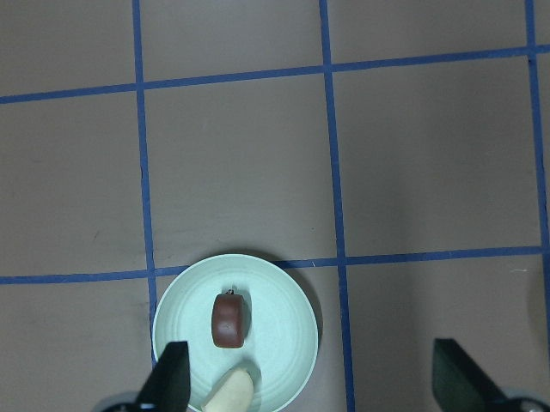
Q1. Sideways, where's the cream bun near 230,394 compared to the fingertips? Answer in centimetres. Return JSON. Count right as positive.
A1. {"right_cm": -6.7}

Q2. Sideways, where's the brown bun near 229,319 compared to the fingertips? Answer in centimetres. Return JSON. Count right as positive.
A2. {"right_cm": -6.9}

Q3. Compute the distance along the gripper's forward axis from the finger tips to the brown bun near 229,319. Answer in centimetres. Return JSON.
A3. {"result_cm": 29.3}

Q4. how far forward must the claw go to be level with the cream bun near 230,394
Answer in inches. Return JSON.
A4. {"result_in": 11.1}

